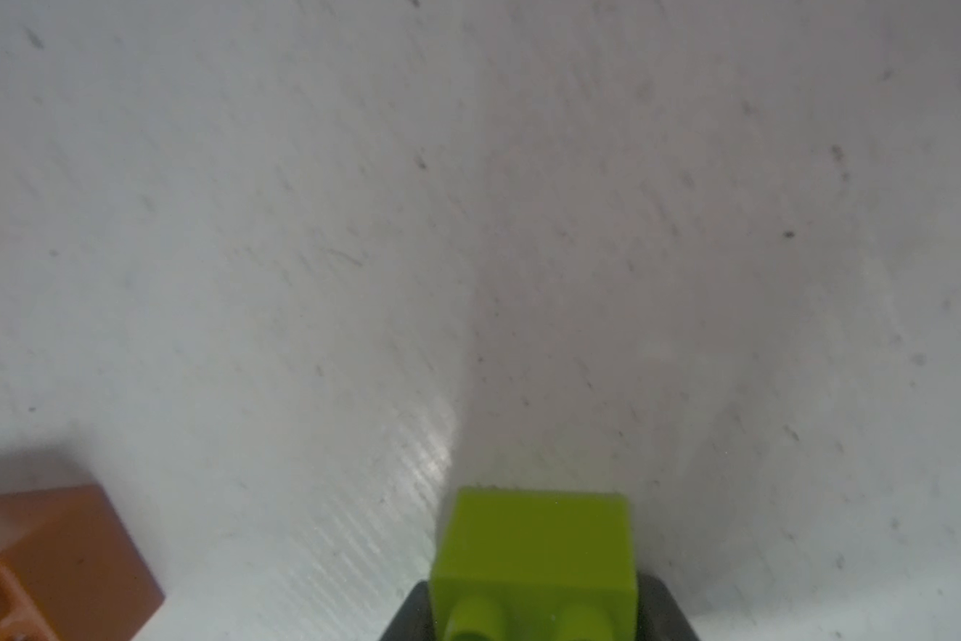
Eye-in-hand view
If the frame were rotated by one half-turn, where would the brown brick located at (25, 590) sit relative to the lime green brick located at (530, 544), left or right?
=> Right
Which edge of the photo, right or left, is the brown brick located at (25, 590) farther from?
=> Right
